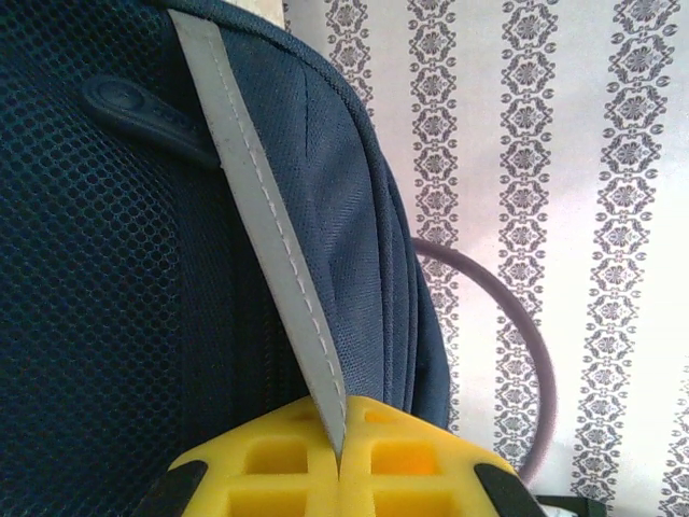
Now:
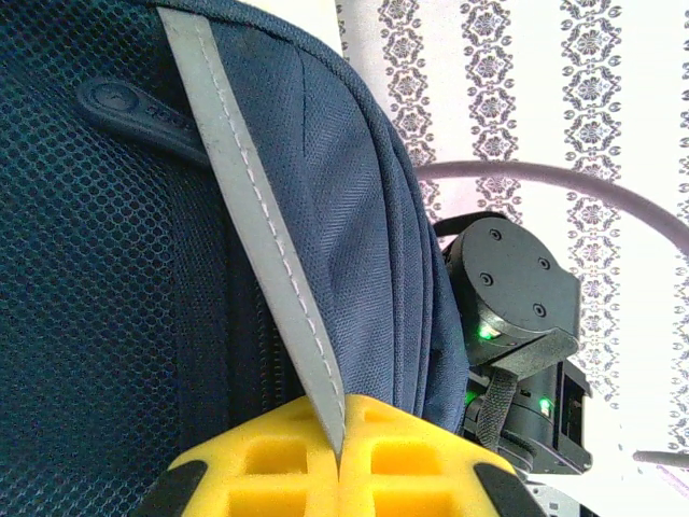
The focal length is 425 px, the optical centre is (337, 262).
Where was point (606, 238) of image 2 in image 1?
[533, 258]
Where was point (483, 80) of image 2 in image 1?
[428, 98]
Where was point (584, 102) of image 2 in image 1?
[519, 129]
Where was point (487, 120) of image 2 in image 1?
[429, 137]
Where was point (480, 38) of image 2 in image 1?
[426, 56]
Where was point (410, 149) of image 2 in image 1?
hidden
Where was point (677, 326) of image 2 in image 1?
[588, 341]
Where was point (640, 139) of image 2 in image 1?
[566, 169]
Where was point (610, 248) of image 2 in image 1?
[536, 268]
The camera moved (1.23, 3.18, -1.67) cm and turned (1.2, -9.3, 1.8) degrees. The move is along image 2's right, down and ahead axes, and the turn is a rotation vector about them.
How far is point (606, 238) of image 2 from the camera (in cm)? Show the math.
In image 1: (533, 258)
Lens distortion: small
Corrected for the turn = (533, 258) rotated by (-1.2, 9.3, -1.8) degrees = (624, 259)
Disparity in y = 259 - 238 = 21 px
Pixels from centre = 259 - 262 = -3 px
Depth = (focal length * move down - pixels from centre * move ahead) / disparity = (425 * 3.18 - (-3) * (-1.67)) / 21 = (1351.5 - 5.01) / 21 = 1346.49 / 21 = 64.1 cm
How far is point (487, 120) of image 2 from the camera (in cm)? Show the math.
In image 1: (429, 137)
Lens distortion: small
Corrected for the turn = (429, 137) rotated by (-1.2, 9.3, -1.8) degrees = (500, 137)
Disparity in y = 137 - 120 = 17 px
Pixels from centre = 137 - 262 = -125 px
Depth = (focal length * move down - pixels from centre * move ahead) / disparity = (425 * 3.18 - (-125) * (-1.67)) / 17 = (1351.5 - 208.75) / 17 = 1142.75 / 17 = 67.2 cm
